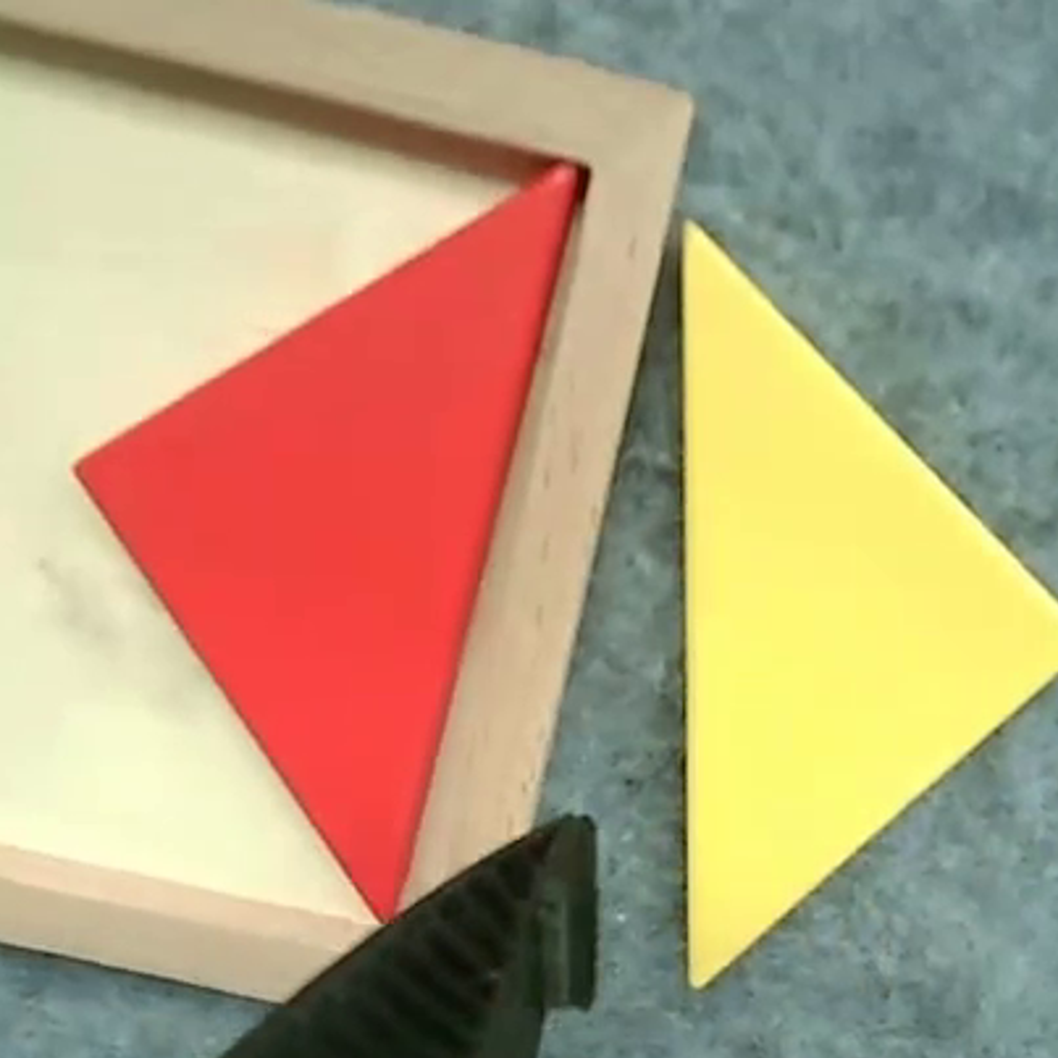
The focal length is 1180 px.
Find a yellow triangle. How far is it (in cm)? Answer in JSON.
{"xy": [870, 631], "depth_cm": 14.5}
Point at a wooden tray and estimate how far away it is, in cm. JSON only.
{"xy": [77, 203], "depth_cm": 14.0}
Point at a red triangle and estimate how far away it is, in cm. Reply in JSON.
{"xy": [305, 510], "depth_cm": 14.1}
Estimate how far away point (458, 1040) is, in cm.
9.2
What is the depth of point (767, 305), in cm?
13.8
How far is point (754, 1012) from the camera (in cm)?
16.9
